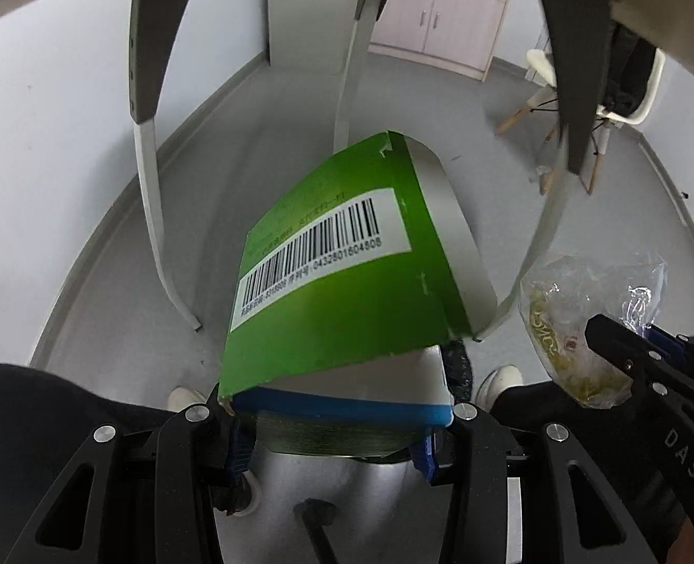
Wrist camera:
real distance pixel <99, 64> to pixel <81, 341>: 28.3 inches
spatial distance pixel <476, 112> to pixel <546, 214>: 46.5 inches
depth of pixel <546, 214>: 14.7 inches
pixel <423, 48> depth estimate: 56.5 inches
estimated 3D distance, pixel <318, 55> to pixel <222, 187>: 36.5 inches
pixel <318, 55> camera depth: 49.9 inches
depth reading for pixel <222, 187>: 34.8 inches
